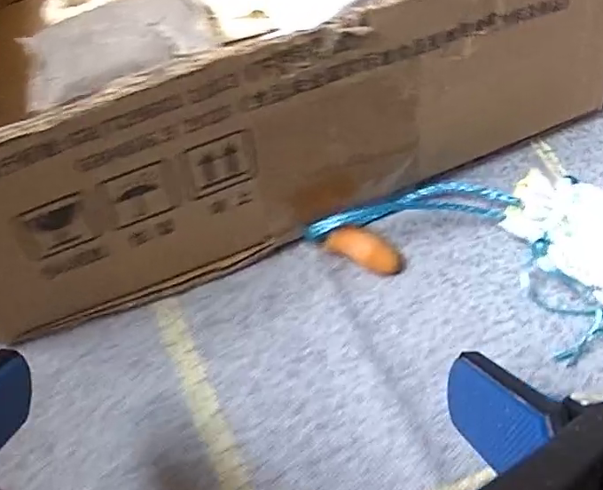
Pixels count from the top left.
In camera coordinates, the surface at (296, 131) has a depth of 18.7 cm.
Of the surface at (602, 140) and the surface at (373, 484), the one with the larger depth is the surface at (602, 140).
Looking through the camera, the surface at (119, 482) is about 16.8 cm away.
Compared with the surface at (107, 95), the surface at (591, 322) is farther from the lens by 3.7 cm.
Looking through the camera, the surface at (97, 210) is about 17.5 cm away.
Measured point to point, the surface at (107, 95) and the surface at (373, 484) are 12.1 cm apart.
